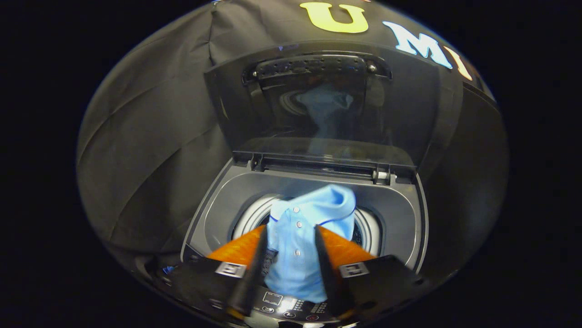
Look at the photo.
- Please compute the straight-line distance between the washing machine at (227, 200) and the lid at (327, 105). Use inches. Just the number.
= 10
- Less than 20 inches from the camera: is that where the lid at (327, 105) is? (yes/no)
= Yes
- what is distance between the surface at (294, 88) and the surface at (352, 88)
Use inches. Just the number.
= 3
- What depth does the camera see the washing machine at (227, 200) at in inches? Just the number.
= 11
- If you measured from the camera, would the surface at (352, 88) or the surface at (315, 157) be closer?
= surface at (352, 88)
- From where this photo was taken, how far away is the surface at (345, 180) in inches? Just the number.
= 9
- Looking at this photo, what's the depth of the surface at (333, 112) in inches? Just the number.
= 7
- Work out how far the surface at (294, 88) is from the camera's viewpoint. Use inches. Just the number.
= 7
